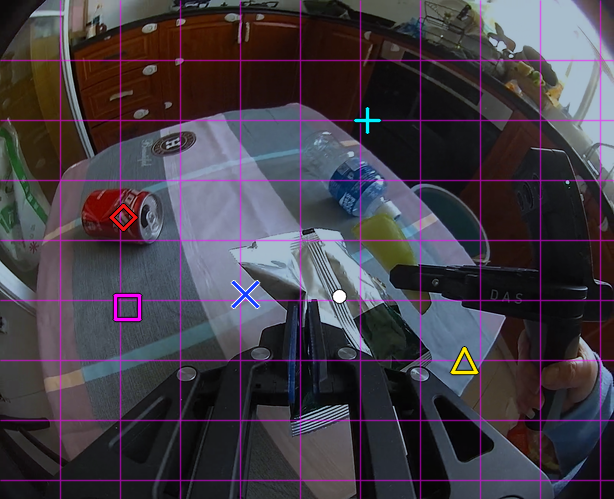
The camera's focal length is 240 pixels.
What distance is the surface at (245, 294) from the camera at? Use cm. 21.7
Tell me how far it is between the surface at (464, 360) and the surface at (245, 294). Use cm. 26.2
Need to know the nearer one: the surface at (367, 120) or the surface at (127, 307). surface at (127, 307)
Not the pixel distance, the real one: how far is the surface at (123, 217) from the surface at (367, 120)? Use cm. 107.6
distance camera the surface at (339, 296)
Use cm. 14.4
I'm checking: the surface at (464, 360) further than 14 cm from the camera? Yes.
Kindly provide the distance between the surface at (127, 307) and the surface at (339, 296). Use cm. 20.1
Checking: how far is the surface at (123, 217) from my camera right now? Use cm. 18.3
